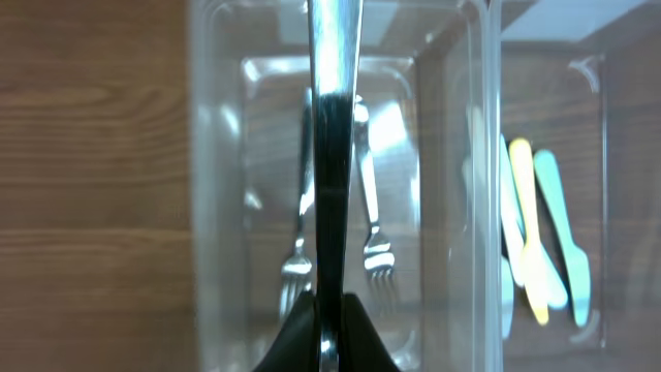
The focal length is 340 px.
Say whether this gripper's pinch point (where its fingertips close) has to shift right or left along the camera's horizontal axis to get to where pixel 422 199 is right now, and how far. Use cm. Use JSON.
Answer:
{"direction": "right", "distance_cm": 8.6}

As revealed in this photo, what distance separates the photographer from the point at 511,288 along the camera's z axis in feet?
1.035

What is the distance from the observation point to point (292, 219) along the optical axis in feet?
1.002

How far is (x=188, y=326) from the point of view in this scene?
29.9cm

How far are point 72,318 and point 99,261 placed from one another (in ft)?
0.179

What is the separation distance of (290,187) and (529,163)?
221 millimetres

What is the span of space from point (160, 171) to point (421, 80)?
250 millimetres

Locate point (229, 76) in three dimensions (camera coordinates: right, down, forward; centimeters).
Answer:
(-9.1, -9.7, 29.8)

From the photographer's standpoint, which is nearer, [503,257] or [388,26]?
[388,26]

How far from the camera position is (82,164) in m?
0.289

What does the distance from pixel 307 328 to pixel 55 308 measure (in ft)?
1.083

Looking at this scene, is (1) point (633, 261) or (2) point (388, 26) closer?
(2) point (388, 26)

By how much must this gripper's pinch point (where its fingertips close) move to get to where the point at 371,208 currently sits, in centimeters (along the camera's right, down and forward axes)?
(3.7, -1.4, 21.6)

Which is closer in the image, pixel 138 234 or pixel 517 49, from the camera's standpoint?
pixel 138 234

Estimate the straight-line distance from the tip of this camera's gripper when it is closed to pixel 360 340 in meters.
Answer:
0.031

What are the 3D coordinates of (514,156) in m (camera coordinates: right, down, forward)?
(0.169, -0.028, 0.308)

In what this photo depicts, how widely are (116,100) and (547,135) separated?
402 millimetres

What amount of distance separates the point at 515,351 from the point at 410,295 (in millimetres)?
123

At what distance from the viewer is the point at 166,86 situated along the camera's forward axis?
0.294 meters

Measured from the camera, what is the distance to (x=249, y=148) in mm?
301

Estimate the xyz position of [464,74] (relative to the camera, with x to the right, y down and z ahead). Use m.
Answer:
(0.124, -0.105, 0.313)

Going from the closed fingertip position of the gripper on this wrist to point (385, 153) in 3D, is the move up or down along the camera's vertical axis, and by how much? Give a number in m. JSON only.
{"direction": "up", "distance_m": 0.064}

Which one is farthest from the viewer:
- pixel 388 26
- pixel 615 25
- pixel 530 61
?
pixel 530 61

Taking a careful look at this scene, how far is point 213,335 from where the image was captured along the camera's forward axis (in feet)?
0.987

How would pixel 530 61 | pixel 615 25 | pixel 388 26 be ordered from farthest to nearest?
pixel 530 61 > pixel 615 25 > pixel 388 26

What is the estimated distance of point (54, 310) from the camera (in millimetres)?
289

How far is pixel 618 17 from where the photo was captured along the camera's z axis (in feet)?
0.873
